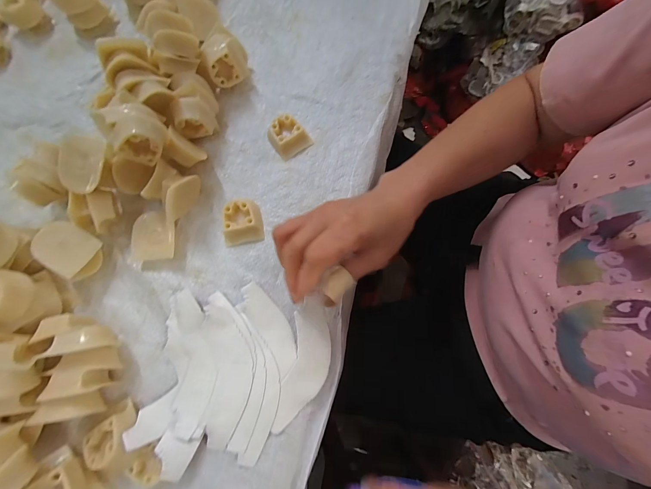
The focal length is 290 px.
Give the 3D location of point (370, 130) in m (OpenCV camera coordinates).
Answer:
(0.050, -0.124, 0.319)

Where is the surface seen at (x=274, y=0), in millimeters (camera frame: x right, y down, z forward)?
(-63, -302, 361)

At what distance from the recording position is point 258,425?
0.240 meters

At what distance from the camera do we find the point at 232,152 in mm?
313

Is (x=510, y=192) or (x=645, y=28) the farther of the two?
(x=510, y=192)

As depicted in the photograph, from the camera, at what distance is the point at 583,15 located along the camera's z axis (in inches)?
33.55

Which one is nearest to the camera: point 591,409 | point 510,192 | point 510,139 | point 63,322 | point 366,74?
point 591,409

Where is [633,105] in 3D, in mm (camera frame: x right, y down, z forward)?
(228, -103, 216)

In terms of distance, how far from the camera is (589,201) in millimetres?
206

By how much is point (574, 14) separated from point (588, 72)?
980 millimetres

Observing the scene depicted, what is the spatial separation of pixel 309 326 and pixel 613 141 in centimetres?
26.8

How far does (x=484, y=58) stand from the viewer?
96.0 centimetres

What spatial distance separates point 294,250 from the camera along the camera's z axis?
0.732 feet

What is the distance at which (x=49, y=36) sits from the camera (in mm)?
359

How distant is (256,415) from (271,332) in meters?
0.066

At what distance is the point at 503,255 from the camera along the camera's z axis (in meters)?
0.276

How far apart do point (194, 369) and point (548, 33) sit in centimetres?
126.7

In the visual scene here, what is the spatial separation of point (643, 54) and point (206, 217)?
1.184ft

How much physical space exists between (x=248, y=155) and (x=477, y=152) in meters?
0.228

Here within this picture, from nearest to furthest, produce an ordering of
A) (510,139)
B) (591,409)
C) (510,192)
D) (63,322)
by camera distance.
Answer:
(591,409) → (63,322) → (510,139) → (510,192)

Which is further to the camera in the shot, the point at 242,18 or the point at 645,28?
the point at 242,18

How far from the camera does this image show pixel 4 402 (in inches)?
7.93

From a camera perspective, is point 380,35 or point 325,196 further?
point 380,35
